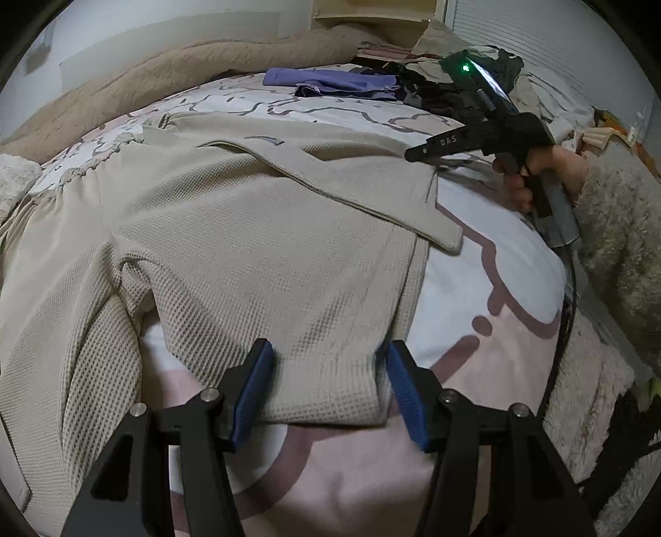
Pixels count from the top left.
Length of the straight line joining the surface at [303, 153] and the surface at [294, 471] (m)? 0.219 metres
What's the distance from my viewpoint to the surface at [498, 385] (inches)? 3.8 inches
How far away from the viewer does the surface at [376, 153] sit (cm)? 24.2 centimetres
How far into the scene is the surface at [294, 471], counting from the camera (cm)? 7.4 centimetres
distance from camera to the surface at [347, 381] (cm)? 9.2 centimetres
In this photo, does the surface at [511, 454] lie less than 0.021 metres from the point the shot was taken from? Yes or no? No
